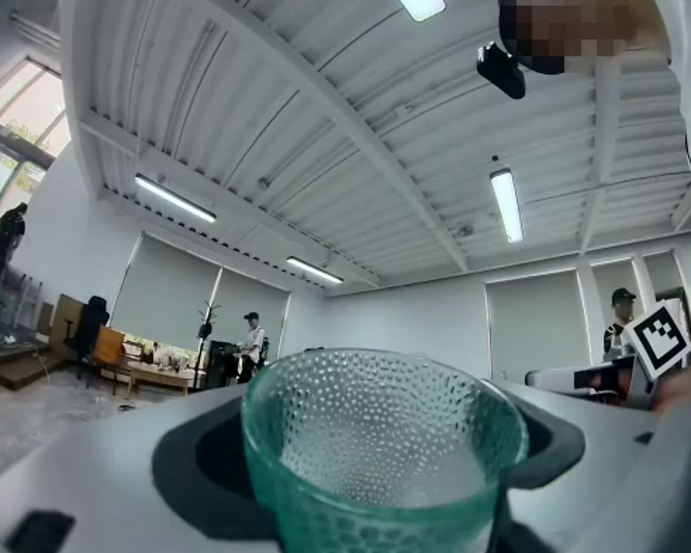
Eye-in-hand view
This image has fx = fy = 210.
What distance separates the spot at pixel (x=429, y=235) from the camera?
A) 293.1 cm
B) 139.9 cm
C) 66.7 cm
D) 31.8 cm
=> A)
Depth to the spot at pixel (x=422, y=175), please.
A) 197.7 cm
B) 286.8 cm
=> A)
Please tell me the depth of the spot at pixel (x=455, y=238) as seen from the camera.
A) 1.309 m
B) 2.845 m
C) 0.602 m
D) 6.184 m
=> B)
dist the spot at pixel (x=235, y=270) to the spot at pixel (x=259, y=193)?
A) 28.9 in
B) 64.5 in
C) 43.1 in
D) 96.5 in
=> D)
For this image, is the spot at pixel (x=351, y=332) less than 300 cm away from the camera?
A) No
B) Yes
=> A)
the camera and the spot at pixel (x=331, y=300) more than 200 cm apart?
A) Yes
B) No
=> A)
